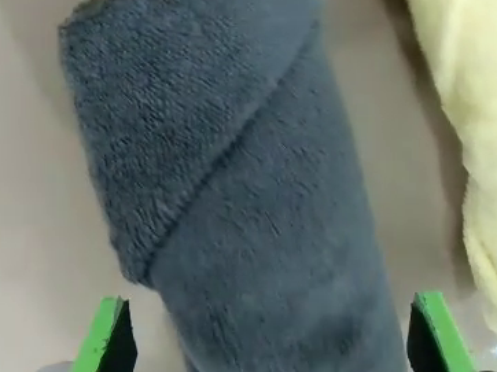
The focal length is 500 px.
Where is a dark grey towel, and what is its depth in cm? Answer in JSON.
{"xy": [239, 271], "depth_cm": 14.4}
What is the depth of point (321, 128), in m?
0.144
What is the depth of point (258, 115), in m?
0.132
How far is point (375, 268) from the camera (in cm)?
17.0
